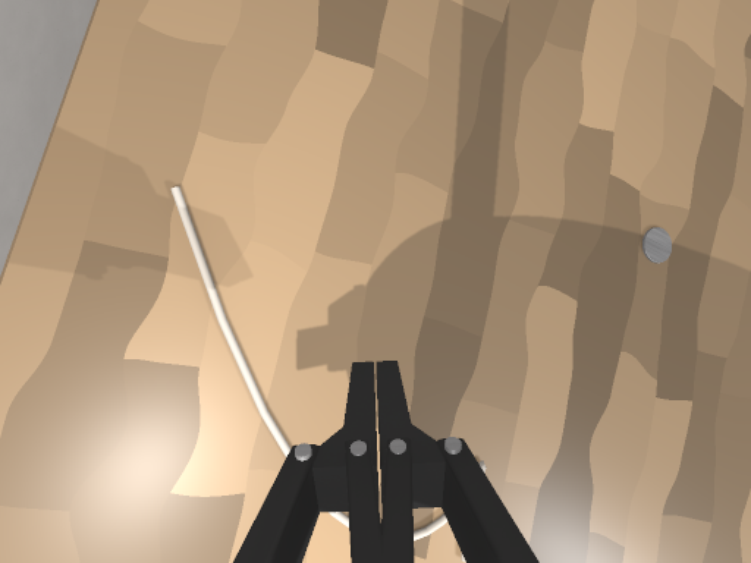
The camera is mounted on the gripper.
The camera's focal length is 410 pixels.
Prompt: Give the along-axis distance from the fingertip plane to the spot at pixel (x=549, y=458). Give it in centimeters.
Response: 3.9

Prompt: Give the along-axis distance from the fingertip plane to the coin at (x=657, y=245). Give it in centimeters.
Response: 11.8

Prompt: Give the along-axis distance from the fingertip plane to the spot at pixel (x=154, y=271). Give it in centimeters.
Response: 4.8

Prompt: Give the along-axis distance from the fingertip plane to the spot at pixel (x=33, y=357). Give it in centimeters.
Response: 2.0

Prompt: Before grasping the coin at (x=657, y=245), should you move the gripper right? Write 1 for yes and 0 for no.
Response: 1

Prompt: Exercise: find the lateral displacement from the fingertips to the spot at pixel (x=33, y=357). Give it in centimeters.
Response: left: 14.0

